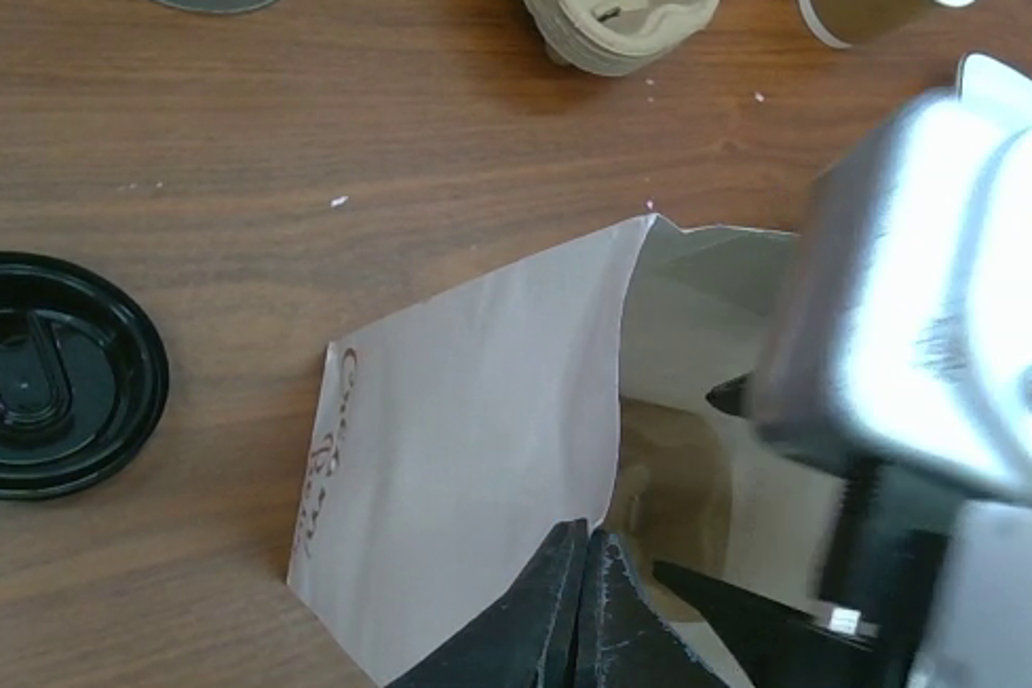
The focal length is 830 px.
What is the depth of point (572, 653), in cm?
9.0
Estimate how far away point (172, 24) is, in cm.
35.2
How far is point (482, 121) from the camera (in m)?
0.42
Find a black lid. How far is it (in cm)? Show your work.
Location: (55, 361)
Edge pixels: (56, 260), (56, 494)
Size in the image = 494 - 260 = 234 px
Real size ≈ 8.7 cm
Distance = focal length × real size / size in the image = 830 × 8.7 / 234 = 30.9 cm
